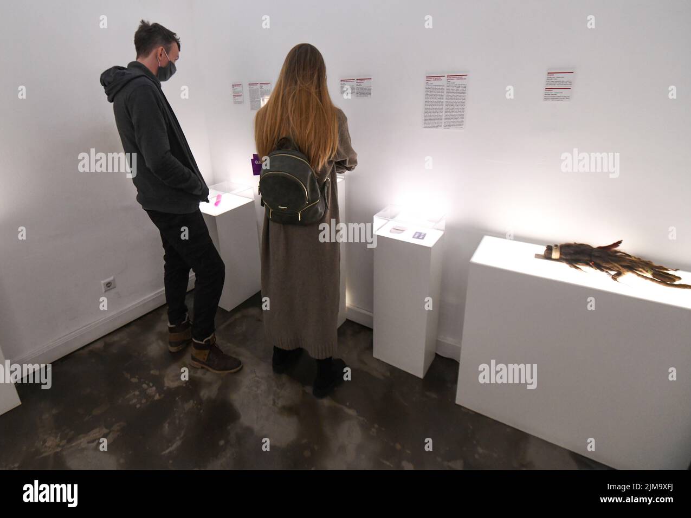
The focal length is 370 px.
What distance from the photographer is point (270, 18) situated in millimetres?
2461

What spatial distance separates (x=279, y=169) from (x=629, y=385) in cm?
177

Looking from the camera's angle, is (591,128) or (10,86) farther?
(10,86)

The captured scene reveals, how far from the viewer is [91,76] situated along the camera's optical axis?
90.6 inches

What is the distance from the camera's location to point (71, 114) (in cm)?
224

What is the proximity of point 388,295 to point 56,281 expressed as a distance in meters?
2.13

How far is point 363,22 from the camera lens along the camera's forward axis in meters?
2.08

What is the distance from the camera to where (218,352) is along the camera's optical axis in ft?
7.79

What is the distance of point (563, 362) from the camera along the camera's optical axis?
5.57 ft

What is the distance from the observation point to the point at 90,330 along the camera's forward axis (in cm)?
260

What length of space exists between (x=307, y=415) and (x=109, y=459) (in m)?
0.98

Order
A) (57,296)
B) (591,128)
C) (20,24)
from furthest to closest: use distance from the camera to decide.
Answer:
(57,296)
(20,24)
(591,128)

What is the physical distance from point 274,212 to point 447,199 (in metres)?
1.02

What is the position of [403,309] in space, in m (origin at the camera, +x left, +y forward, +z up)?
(-0.34, 2.19, -0.30)

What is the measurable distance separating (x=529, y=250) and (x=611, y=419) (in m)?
0.85

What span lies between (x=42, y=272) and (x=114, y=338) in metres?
0.65

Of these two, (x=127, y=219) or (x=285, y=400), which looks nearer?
(x=285, y=400)

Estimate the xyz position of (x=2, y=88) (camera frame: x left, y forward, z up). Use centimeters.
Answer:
(182, 198, 91)

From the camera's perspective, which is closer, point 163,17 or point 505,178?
point 505,178

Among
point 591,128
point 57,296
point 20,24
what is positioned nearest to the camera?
point 591,128

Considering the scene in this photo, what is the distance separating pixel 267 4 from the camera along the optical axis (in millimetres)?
2447

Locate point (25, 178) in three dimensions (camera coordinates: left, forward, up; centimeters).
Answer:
(184, 214, 46)

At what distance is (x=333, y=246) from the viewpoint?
1.85m
